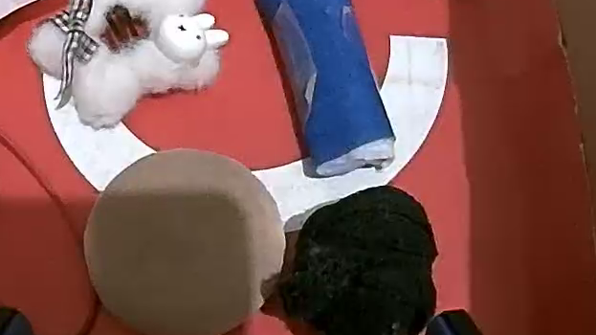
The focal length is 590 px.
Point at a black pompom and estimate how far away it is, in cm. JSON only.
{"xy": [360, 273], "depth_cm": 12.7}
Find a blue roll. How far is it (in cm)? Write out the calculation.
Pixel: (306, 5)
Opposite edges: (287, 80), (366, 56)
Size in the image = √((366 - 287)² + (80 - 56)²) = 83 px
Real size ≈ 2.5 cm
Distance from the camera = focal length × real size / size in the image = 590 × 2.5 / 83 = 17.8 cm
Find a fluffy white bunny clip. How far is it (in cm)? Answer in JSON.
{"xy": [125, 39], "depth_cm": 18.3}
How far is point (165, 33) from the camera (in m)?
0.178
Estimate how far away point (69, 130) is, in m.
0.185
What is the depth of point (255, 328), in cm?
15.2
